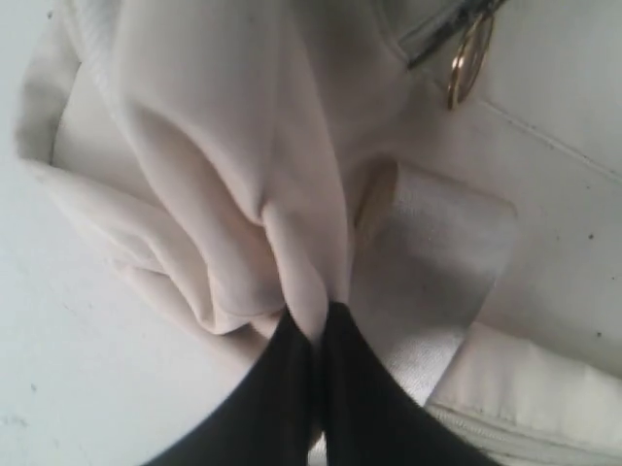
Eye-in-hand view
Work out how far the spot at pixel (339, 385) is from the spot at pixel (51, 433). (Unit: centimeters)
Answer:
19.5 cm
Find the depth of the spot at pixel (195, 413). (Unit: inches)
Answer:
9.1 in
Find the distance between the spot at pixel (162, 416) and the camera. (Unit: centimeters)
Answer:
23.0 cm
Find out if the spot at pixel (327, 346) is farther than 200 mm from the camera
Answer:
no
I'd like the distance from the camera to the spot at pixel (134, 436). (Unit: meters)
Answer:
0.228 m
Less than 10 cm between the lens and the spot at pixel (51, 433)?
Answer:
no
